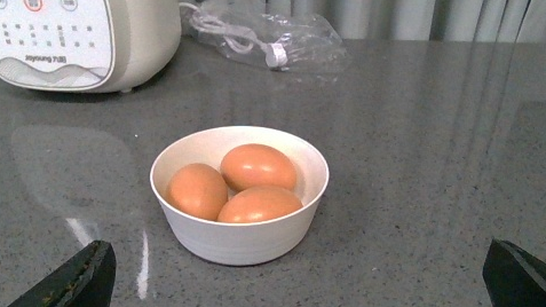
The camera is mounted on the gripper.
Operator: how far in front of the tool tip is the egg located at x=198, y=188, along the approach
A. 27cm
B. 17cm
Robot: B
Operator: Under 9cm from my fingertips to the white bowl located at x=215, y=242?
A. No
B. Yes
Robot: A
Operator: left or right of the jaws: the egg located at x=198, y=188
A. right
B. left
Robot: B
